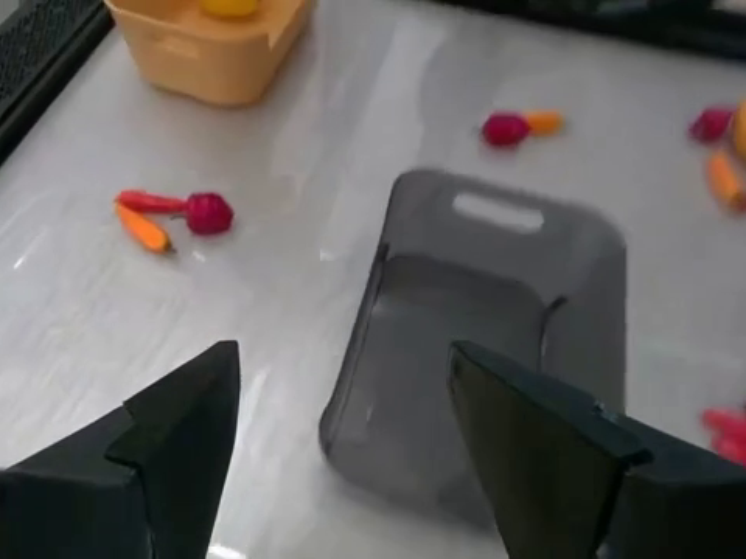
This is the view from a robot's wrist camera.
How far must the end effector move forward until its tips are level with the grey basket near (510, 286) in m? Digits only.
Answer:
0.244
Estimate the distance between the camera and the red berry near (207, 210). In m, please. Digits only.
Answer:
0.365
Looking at the image, is the grey basket situated on the gripper's left or right?
Answer:
right
In order to align with the red berry near (207, 210), should the arm translate left or right?
Answer:
left
